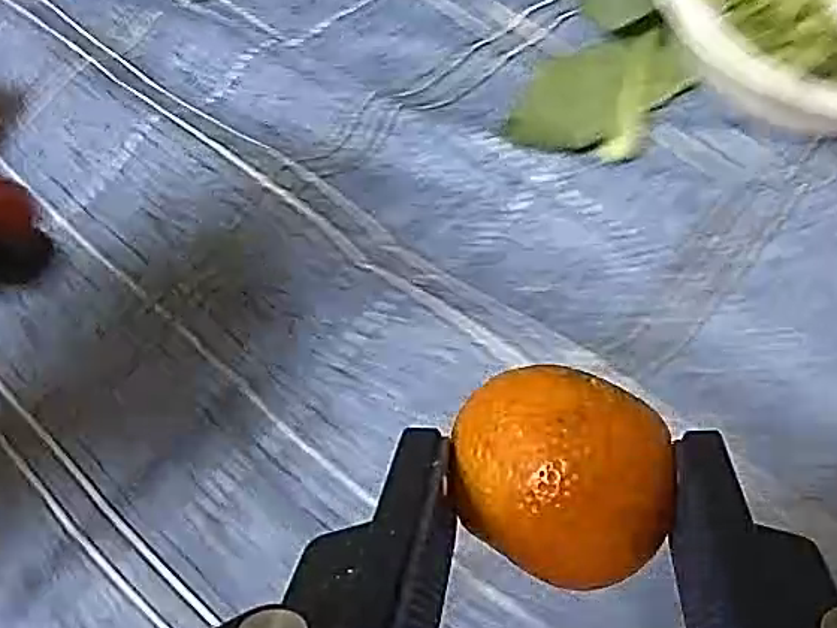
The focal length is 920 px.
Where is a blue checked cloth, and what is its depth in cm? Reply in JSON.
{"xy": [251, 118], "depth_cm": 40.7}
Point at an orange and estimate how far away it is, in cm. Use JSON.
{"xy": [559, 476], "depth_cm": 10.5}
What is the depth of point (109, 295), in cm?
34.3
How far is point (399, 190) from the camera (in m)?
0.383
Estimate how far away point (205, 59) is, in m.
0.429
